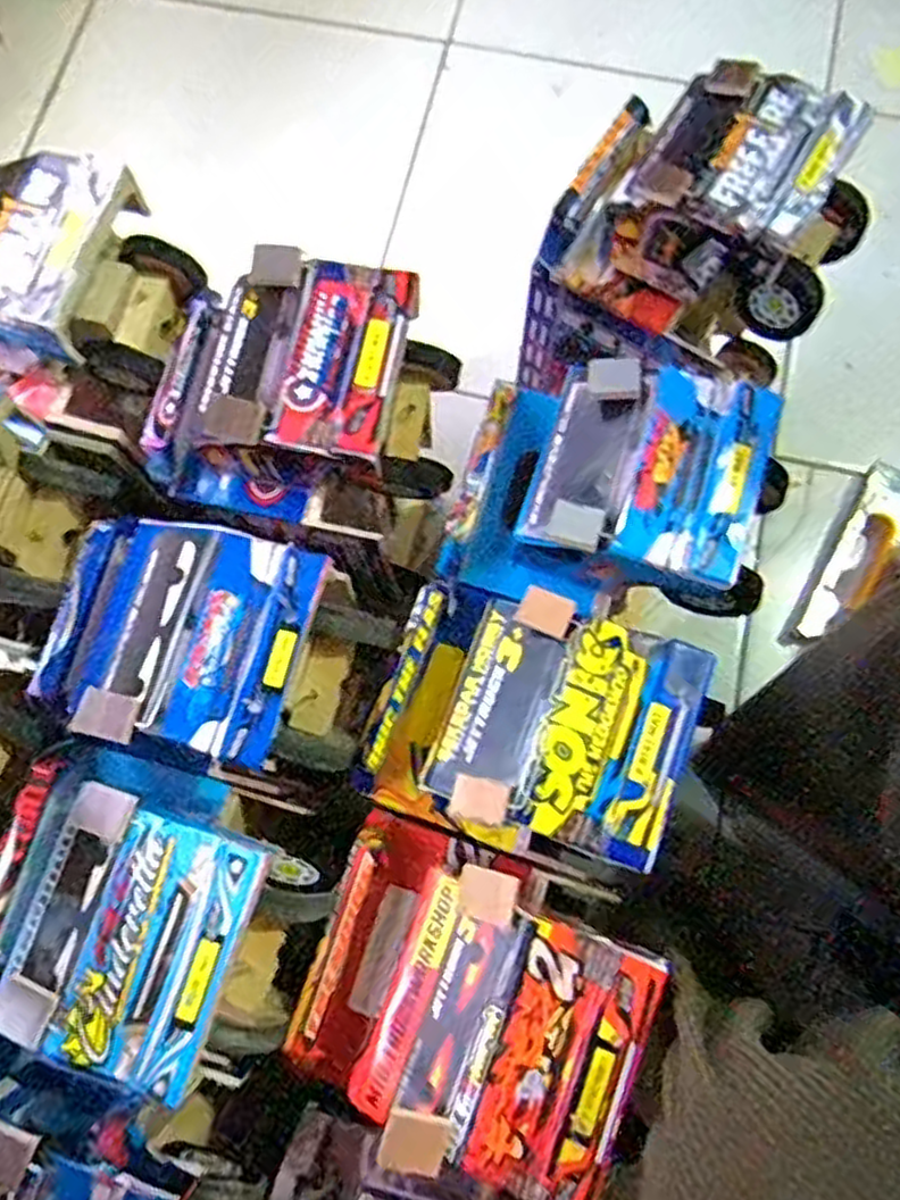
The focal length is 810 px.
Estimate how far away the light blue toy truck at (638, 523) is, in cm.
42.7
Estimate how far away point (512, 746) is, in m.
0.342
